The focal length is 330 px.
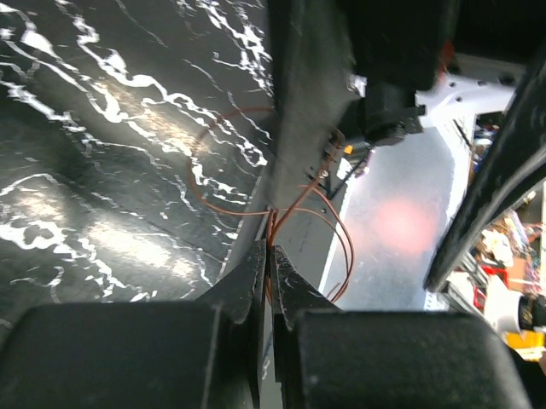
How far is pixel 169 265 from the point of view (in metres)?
0.34

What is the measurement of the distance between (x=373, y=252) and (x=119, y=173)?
17.18 inches

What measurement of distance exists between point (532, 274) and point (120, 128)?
3.73 metres

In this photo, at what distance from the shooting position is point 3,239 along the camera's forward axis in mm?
252

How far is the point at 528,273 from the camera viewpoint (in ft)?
9.71

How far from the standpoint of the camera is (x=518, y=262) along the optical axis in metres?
2.87

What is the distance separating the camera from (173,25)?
356 mm

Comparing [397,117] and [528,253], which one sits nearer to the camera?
[397,117]

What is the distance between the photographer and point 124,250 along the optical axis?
12.21 inches

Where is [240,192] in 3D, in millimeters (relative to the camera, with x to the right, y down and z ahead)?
(-41, -18, 403)

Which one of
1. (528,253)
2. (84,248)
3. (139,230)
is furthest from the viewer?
(528,253)

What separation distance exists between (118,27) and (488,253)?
3.03 m

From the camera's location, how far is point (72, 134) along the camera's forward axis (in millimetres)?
286

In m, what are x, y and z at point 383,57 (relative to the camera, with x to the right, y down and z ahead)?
(0.045, -0.062, 0.136)

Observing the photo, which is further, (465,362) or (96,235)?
(96,235)

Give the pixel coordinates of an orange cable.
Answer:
(293, 209)

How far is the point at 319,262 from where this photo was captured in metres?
0.48

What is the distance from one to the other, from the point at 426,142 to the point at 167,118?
62.1 centimetres
